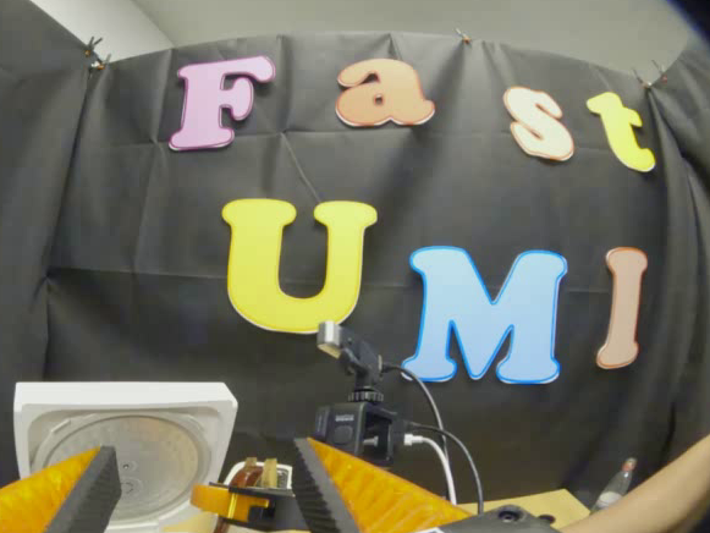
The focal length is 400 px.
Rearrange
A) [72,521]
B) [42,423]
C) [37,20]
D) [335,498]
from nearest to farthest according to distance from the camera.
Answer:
[72,521], [335,498], [42,423], [37,20]

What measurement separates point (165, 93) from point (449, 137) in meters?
0.81

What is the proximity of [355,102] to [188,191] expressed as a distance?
51.5 centimetres

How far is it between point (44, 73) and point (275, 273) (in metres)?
0.96

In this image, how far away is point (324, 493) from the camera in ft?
0.35

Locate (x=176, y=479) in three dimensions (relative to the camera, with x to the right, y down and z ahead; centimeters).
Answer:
(-20.4, 32.0, 39.9)

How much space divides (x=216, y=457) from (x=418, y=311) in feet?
1.78

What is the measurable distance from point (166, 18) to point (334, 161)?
2532 millimetres

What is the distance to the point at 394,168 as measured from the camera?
91.0cm

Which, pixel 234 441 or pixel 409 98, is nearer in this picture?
pixel 234 441

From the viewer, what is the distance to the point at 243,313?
0.82 metres

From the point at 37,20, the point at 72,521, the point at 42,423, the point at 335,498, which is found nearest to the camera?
the point at 72,521

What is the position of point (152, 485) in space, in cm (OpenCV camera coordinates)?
(-23.0, 32.6, 37.7)

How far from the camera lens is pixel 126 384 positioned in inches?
13.30

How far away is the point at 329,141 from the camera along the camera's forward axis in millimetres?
933

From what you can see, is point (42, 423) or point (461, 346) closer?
point (42, 423)

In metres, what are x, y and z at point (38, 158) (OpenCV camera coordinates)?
(-0.812, -0.358, 0.755)

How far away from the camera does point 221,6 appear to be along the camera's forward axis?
2113mm

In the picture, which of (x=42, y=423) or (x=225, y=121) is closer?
(x=42, y=423)

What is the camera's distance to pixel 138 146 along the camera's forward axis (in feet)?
3.00

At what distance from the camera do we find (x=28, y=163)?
2.366 ft

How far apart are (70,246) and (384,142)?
2.869 feet

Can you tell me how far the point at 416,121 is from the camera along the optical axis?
0.94m
